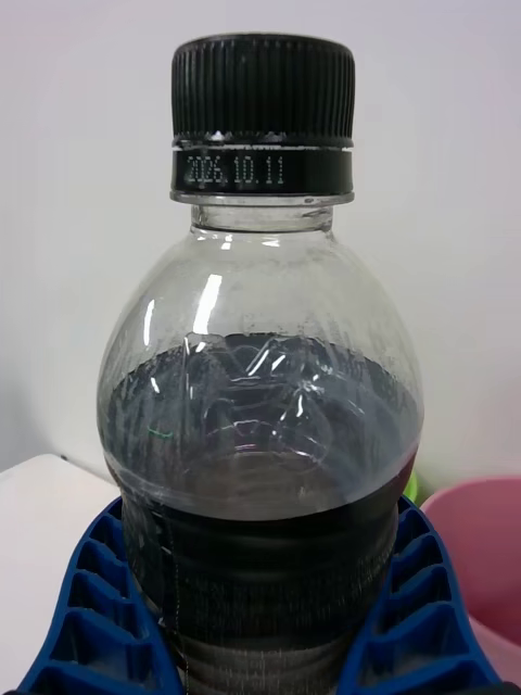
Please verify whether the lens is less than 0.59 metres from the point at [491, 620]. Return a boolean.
True
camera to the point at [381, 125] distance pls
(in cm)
That's 33.6 centimetres.
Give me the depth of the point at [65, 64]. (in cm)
Approximately 54.2 centimetres.
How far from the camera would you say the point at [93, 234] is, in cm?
Depth: 61.9 centimetres.
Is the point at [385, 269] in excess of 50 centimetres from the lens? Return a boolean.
False
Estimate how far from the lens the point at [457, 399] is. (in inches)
I'd estimate 14.2 inches.
